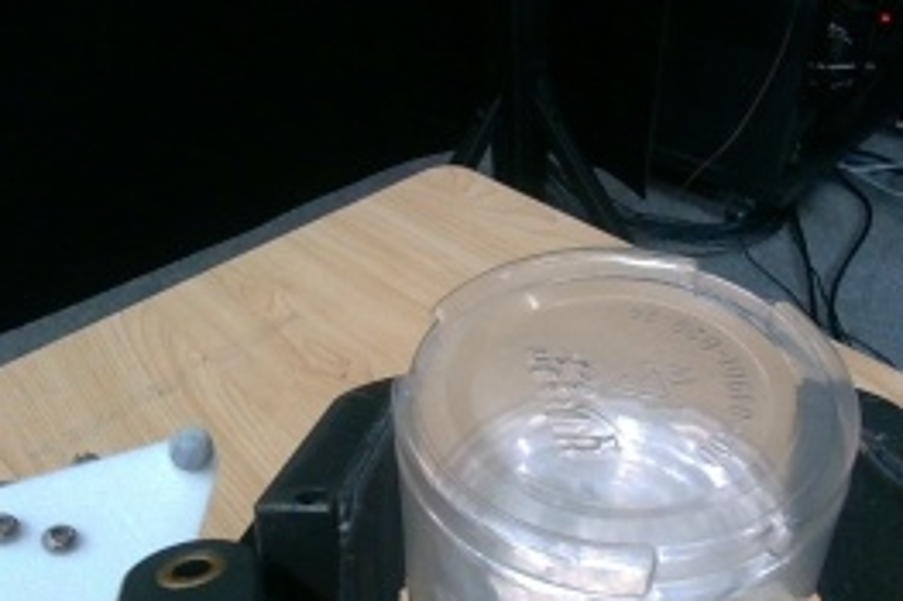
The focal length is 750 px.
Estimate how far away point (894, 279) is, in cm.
148.5
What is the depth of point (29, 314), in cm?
125.9
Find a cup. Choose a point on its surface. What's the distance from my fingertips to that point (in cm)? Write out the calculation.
Where the fingertips would meet: at (589, 458), depth ≈ 11.2 cm
Cup: at (626, 400), depth ≈ 8.9 cm
Forward = object depth − fingertip depth = 8.9 − 11.2 = -2.3 cm
Right of the fingertips ≈ 0.3 cm
Down from the fingertips ≈ -0.9 cm
Total distance = √(forward² + right² + down²) = √((-2.3)² + 0.3² + (-0.9)²) = 2.5 cm
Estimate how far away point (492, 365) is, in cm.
9.2
